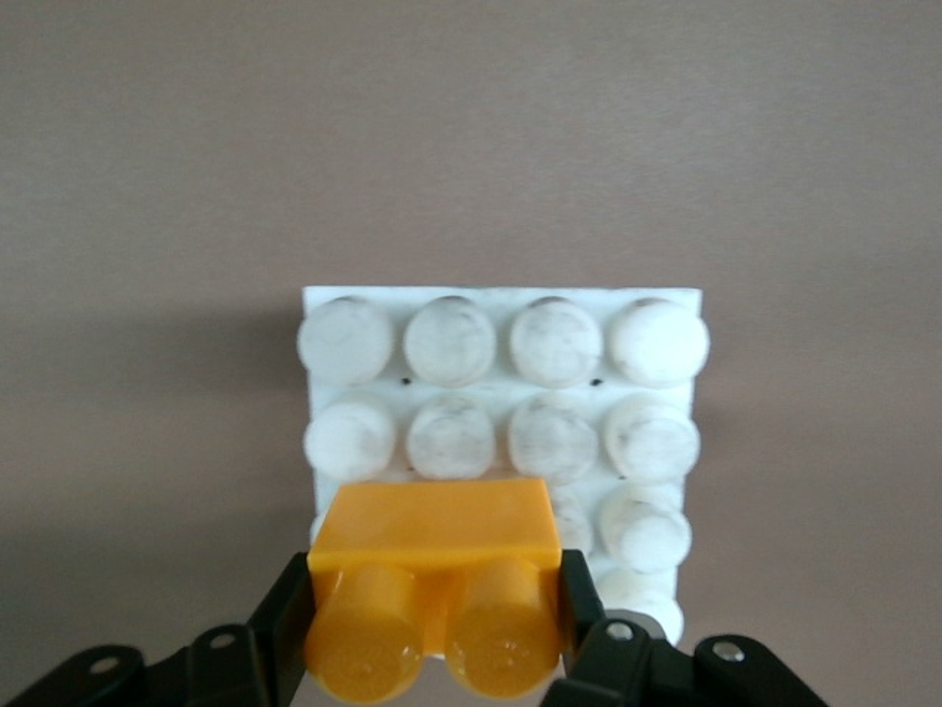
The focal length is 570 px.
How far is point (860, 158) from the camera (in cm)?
17.9
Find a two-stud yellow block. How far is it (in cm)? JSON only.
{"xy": [436, 567], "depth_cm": 13.8}
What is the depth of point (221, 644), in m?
0.110
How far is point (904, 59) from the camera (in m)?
0.173
